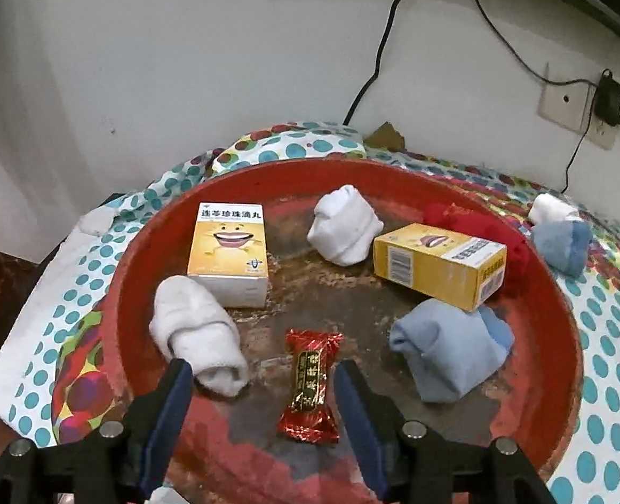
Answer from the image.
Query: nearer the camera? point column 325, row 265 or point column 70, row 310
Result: Point column 325, row 265
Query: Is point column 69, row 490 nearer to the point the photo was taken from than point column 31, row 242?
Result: Yes
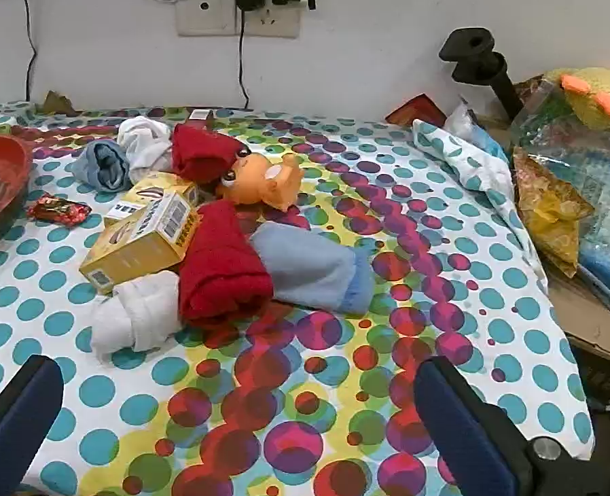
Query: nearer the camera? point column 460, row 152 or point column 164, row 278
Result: Point column 164, row 278
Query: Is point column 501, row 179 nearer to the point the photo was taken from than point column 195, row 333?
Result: No
